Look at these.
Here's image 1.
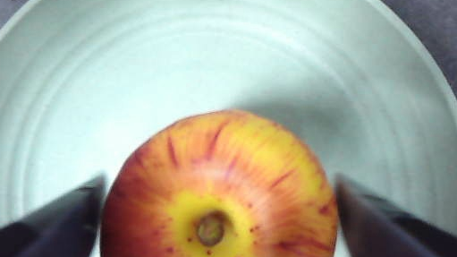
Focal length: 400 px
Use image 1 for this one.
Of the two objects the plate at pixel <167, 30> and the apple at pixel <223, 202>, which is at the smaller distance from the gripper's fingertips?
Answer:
the apple
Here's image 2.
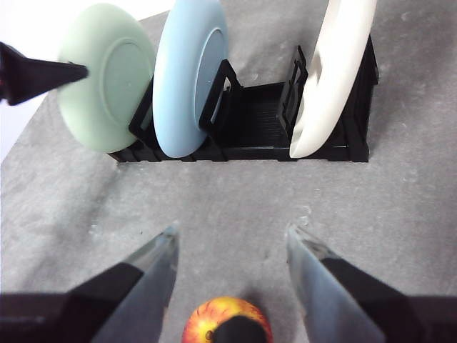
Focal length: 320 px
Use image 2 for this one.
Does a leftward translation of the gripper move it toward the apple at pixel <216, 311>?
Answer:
yes
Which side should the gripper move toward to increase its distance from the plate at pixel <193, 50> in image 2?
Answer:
right
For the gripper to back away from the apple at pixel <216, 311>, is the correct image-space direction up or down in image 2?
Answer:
up
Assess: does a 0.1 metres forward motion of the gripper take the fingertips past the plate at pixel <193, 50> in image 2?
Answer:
no
